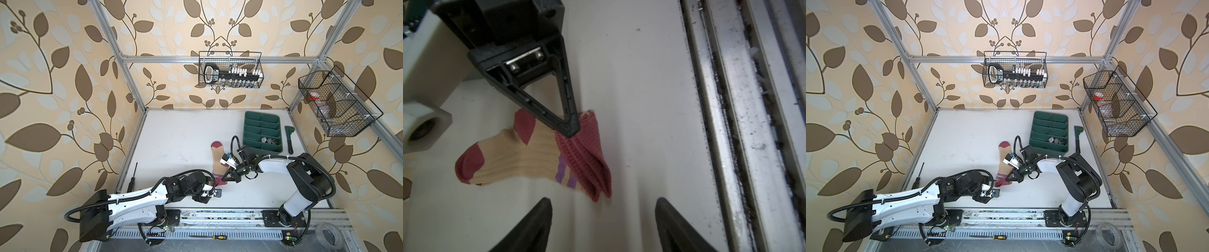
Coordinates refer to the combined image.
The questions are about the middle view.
- The gripper needs to line up with the metal rail @ x=730, y=130; what side-to-side move does that take (m)? A rough figure will do. Digits only. Use signs: + is right.
= 0.12
- What is the distance that the fingertips are from the sock @ x=525, y=158 (m)? A rough figure will do. Digits only.
= 0.18
- How far past the fingertips, in the pointing direction, is the metal rail @ x=730, y=130 (m)? A rough figure will do. Digits only.
= 0.05
- Please tell me how far I should go up or down in the gripper's frame to center on the metal rail @ x=730, y=130. Answer in m. A rough figure will do. Digits only. Use signs: + is up.
= 0.03
